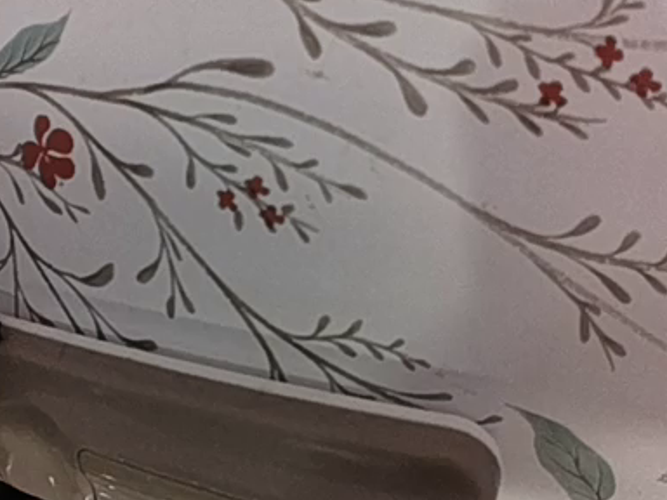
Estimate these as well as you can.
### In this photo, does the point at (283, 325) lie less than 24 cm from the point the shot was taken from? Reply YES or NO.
YES.

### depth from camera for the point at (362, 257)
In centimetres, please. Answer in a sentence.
The z-distance from the camera to the point at (362, 257) is 9.4 cm.

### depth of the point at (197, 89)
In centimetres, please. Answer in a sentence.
From where the picture was taken, the point at (197, 89) is about 9.4 cm away.

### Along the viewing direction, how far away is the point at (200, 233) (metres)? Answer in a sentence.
The point at (200, 233) sits 0.103 m from the camera.

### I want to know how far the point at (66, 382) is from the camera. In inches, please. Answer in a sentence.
In camera coordinates, the point at (66, 382) has a depth of 4.2 in.

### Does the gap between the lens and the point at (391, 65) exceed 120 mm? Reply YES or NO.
NO.

